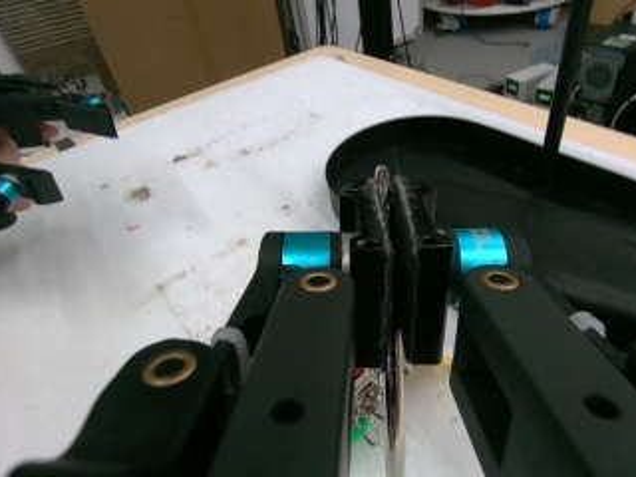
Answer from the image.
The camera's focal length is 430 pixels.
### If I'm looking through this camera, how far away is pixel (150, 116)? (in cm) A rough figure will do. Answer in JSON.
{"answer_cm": 62}

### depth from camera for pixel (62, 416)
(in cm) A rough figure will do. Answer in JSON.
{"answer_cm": 26}

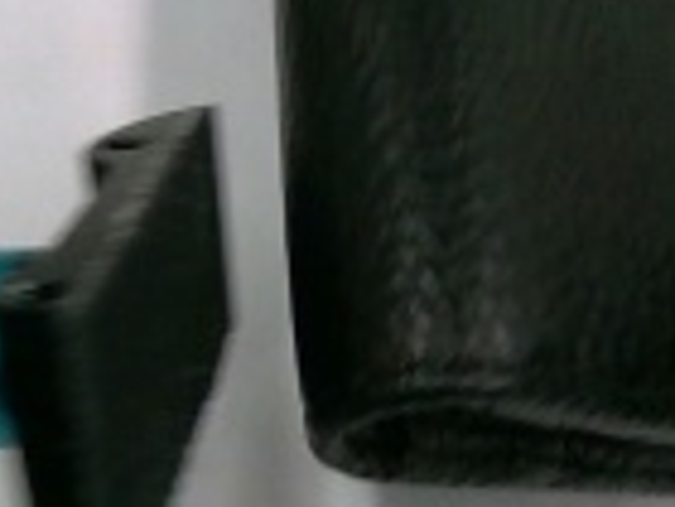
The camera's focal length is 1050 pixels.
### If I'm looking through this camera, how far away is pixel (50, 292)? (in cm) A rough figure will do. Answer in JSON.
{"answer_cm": 7}

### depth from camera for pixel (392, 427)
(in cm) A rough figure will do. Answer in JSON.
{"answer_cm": 9}

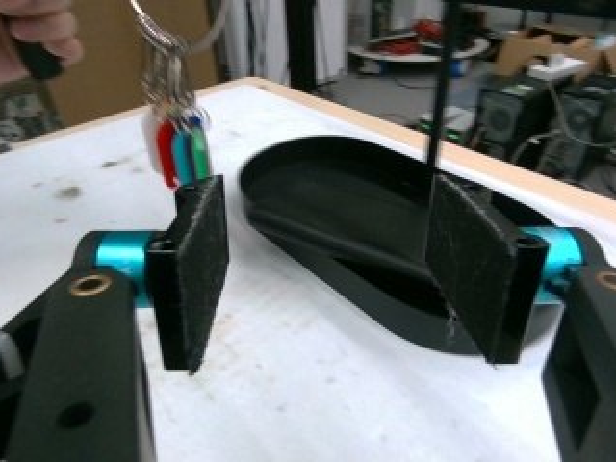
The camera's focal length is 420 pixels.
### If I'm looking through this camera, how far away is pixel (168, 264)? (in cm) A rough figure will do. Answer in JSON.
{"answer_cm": 7}

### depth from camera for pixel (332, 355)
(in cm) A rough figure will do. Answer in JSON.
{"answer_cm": 26}

